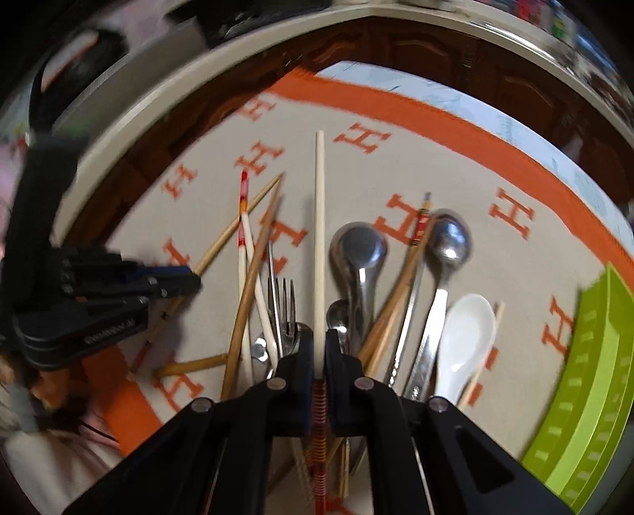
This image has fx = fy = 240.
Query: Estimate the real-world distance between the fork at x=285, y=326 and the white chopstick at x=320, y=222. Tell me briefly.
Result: Estimated: 7.5 cm.
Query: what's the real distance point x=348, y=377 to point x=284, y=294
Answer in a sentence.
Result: They're about 10.0 cm apart.
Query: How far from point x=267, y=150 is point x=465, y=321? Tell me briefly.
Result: Approximately 25.2 cm.
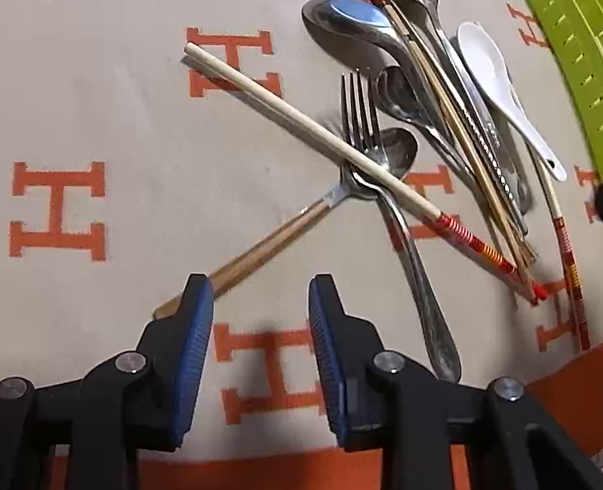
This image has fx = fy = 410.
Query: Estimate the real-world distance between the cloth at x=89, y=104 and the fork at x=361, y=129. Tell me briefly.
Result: Estimated: 13.4 cm.
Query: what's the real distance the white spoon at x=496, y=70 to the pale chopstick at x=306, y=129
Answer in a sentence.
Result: They're about 14.9 cm apart.
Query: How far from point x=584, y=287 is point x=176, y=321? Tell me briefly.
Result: Approximately 25.7 cm.
